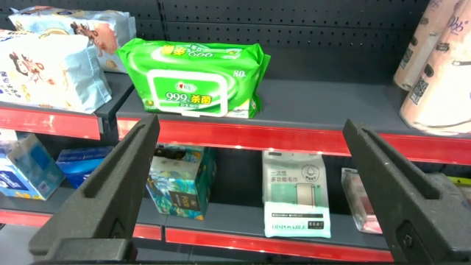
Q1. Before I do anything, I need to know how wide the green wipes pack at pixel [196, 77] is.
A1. Roughly 10.4 cm

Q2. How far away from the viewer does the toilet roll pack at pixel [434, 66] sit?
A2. Roughly 33.2 cm

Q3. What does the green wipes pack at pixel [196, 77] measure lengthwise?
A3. Roughly 18.6 cm

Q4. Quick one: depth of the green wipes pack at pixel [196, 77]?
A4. Roughly 32.9 cm

